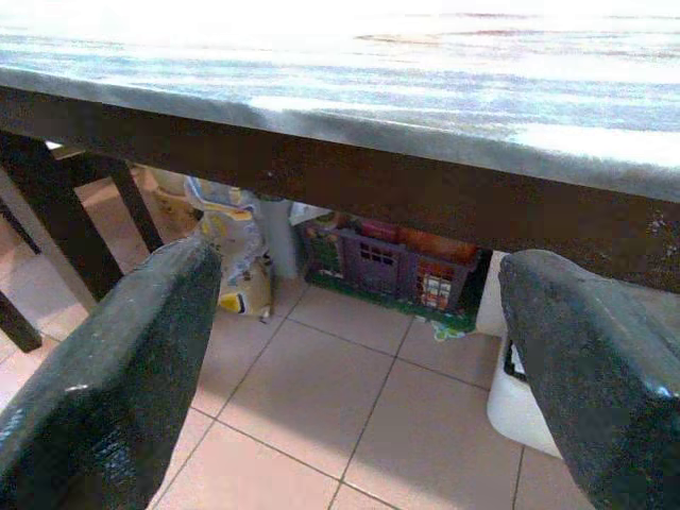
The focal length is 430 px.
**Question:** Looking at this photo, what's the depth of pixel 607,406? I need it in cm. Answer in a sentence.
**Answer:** It's about 6.4 cm away.

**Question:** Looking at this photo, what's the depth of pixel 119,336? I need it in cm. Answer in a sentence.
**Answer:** It's about 6.2 cm away.

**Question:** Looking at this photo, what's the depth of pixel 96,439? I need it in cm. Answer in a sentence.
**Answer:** It's about 5.6 cm away.

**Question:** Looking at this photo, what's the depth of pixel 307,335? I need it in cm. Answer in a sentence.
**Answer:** It's about 98.6 cm away.

